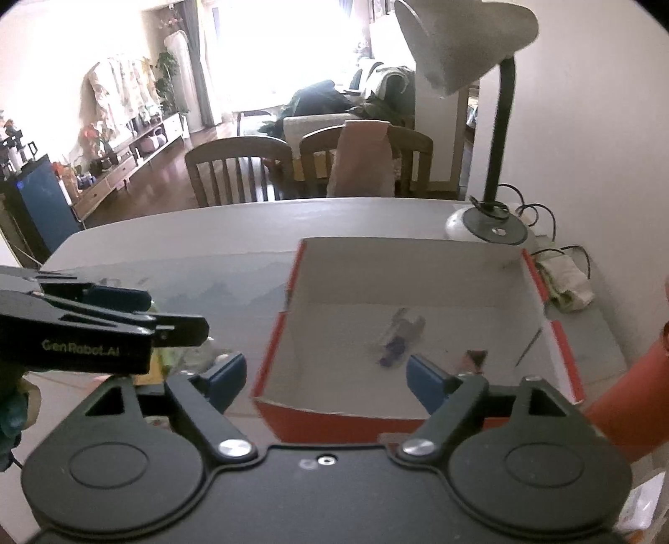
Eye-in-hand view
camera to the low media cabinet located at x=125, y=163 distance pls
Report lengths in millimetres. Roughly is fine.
2596 millimeters.

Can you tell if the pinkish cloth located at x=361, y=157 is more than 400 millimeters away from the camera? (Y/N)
Y.

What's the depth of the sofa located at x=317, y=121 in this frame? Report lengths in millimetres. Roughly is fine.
1656 millimeters.

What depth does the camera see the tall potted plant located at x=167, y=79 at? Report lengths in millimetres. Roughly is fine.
3162 millimeters.

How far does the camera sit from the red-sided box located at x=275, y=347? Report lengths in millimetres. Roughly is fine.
256 millimeters.

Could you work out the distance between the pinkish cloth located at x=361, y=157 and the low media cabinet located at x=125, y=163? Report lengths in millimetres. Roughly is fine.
2906 millimeters.

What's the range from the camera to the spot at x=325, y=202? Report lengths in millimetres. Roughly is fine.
624 millimeters.

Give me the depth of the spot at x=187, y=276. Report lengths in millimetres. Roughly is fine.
492 millimeters.

